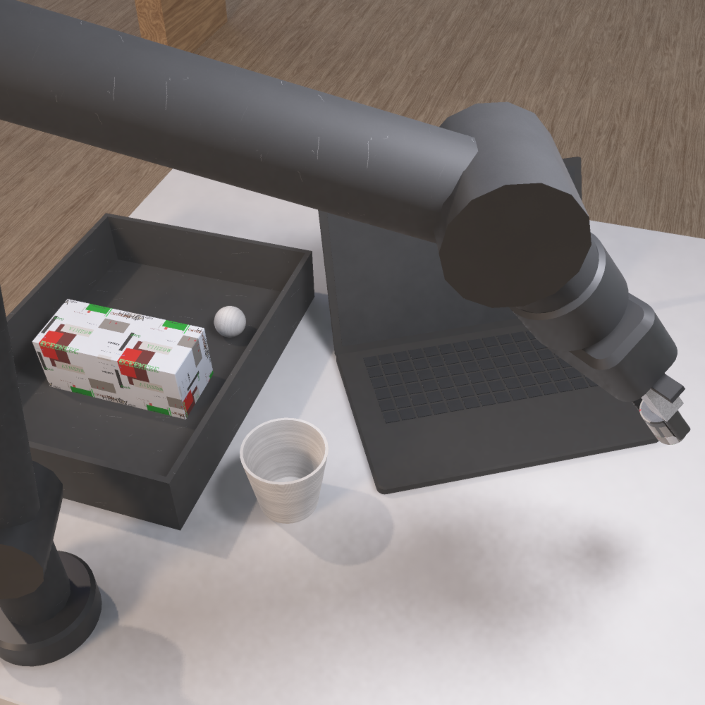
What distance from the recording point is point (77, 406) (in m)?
1.029

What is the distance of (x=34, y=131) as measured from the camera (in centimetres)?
297.8

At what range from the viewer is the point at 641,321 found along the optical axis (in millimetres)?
541

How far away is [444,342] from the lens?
1089 millimetres

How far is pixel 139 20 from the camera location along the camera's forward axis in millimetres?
3197

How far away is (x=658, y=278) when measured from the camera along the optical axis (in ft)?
3.930

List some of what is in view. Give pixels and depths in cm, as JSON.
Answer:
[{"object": "box", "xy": [125, 357], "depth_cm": 97.8}, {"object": "ball", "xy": [230, 321], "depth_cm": 108.8}]

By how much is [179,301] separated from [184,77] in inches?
29.36

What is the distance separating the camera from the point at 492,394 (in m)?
1.021

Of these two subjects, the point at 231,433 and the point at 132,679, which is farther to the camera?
the point at 231,433

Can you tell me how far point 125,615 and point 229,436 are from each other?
229 millimetres

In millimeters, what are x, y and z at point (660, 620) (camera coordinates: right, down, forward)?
(286, 249, 816)

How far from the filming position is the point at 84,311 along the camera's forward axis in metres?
1.036

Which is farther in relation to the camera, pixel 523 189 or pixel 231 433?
pixel 231 433

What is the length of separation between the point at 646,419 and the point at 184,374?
1.687ft

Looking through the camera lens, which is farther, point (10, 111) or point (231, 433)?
point (231, 433)

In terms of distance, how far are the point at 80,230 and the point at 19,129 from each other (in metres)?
0.705

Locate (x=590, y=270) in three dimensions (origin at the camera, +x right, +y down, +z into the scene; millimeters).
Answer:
(139, -48, 514)
